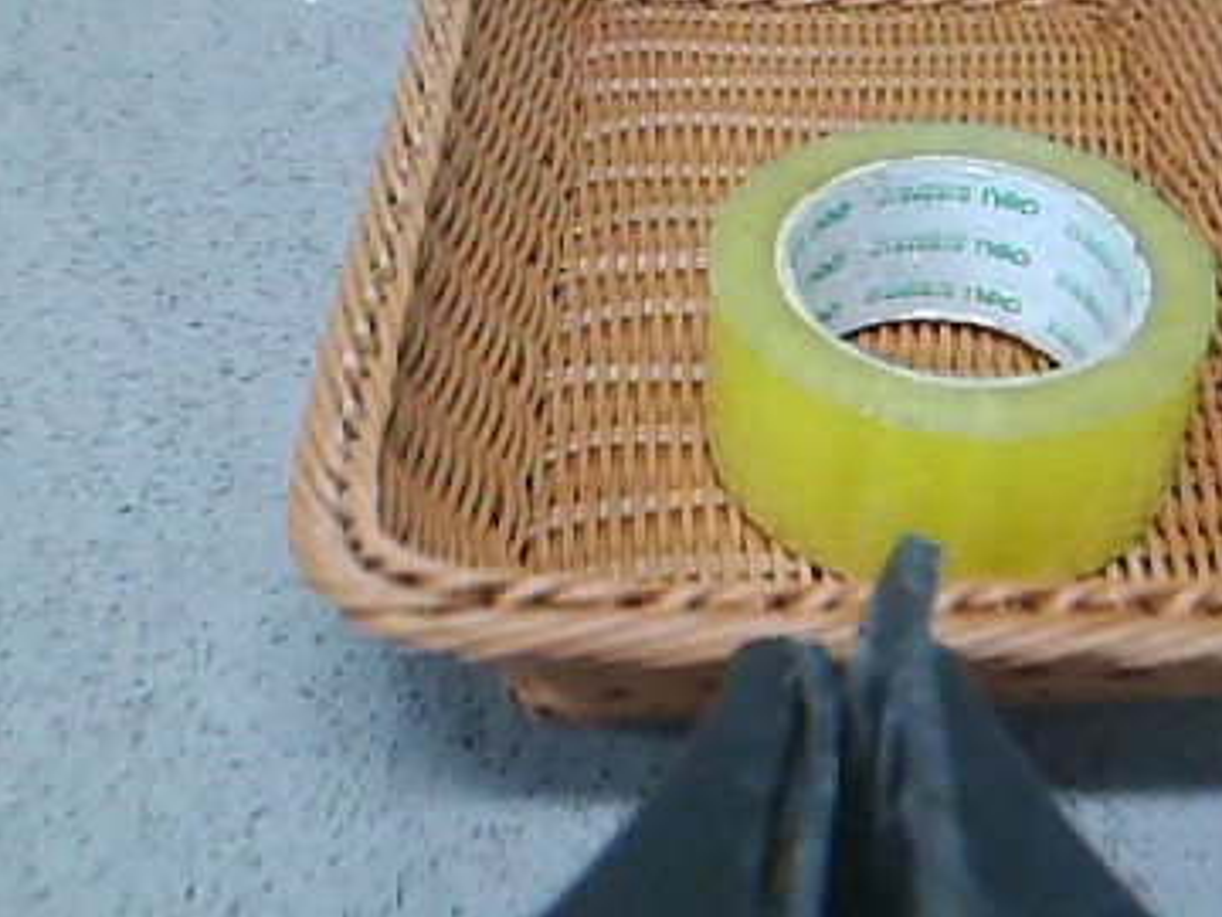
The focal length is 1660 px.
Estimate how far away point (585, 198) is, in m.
0.459
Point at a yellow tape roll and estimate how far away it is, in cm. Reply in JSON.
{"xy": [1020, 236], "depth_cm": 39.8}
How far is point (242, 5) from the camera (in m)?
0.543
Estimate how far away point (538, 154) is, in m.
0.449
